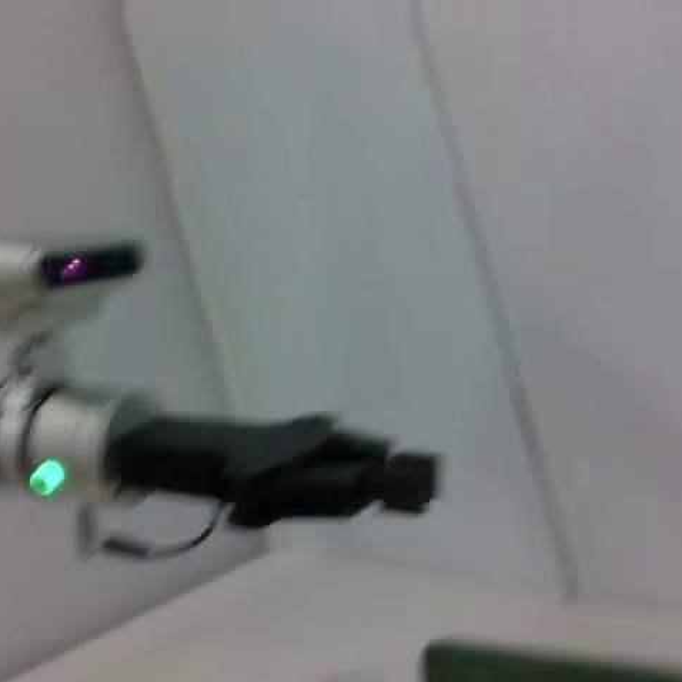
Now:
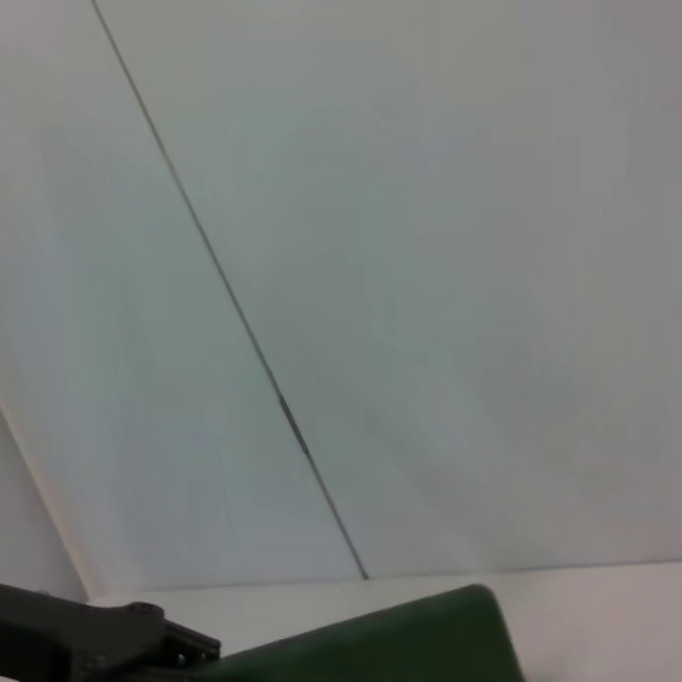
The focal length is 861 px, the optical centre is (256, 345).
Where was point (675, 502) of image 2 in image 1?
out of view
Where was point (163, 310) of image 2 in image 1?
[403, 281]
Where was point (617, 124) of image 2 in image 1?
out of view
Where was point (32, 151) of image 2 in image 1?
[295, 104]
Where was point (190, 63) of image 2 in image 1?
[486, 31]
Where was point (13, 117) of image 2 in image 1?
[283, 68]
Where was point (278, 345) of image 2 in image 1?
[525, 337]
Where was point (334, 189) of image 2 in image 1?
[627, 182]
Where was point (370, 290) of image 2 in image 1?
[647, 296]
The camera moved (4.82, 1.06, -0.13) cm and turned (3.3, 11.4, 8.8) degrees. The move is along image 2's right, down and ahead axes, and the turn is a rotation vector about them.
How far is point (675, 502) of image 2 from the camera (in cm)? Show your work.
Same point in image 1: out of view, so can't triangulate
Estimated depth ≈ 49.0 cm
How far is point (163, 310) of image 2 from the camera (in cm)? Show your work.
Same point in image 1: (403, 281)
Lens distortion: small
With the camera's turn undone = (403, 281) rotated by (-3.3, -11.4, -8.8) degrees = (223, 323)
Disparity in x = 223 − 163 = 60 px
Pixels from centre = 223 − 256 = -33 px
Depth = (focal length × move right − pixels from centre × move ahead) ÷ disparity = (861 × 4.82 − (-33) × (-0.13)) ÷ 60 = (4150.02 − 4.29) ÷ 60 = 4145.73 ÷ 60 = 69.1 cm
